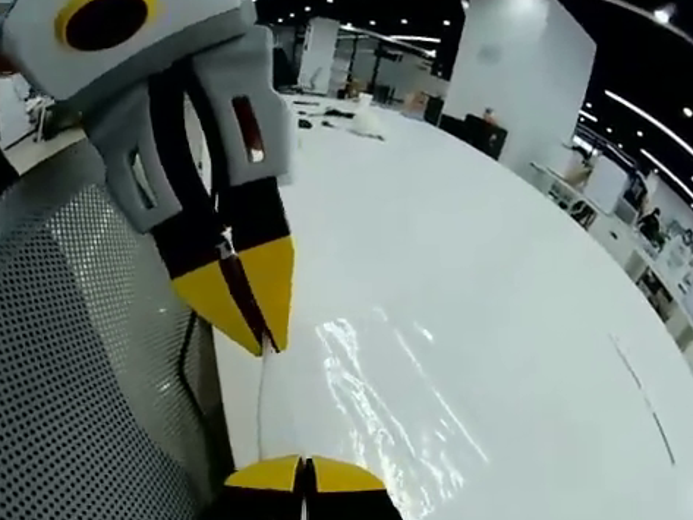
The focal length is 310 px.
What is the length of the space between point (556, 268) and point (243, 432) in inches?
23.33

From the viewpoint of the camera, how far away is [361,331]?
0.258 m

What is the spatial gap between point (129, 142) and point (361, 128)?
0.877 m

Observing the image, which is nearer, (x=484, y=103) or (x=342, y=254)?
(x=342, y=254)

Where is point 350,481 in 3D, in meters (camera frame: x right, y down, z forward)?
(0.004, 0.068, 0.078)

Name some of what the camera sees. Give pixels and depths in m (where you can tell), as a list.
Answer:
- table [491, 296]: 0.356 m
- dark cable [183, 362]
- bag [386, 394]: 0.213 m

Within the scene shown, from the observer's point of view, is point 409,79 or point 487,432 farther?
point 409,79

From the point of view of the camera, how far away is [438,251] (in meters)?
0.407

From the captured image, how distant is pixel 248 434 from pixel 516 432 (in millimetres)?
220

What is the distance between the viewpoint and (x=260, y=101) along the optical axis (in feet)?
0.303

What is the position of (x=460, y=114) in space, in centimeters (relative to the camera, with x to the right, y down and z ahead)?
(113.1, -141.8, 261.2)

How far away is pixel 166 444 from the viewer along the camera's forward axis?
0.133 metres

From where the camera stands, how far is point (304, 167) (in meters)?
0.540

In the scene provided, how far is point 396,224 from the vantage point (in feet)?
1.427

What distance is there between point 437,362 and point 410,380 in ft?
0.117

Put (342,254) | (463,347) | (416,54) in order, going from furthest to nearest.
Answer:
(416,54)
(342,254)
(463,347)

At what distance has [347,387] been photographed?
0.691 feet

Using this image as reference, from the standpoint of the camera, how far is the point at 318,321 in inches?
10.04
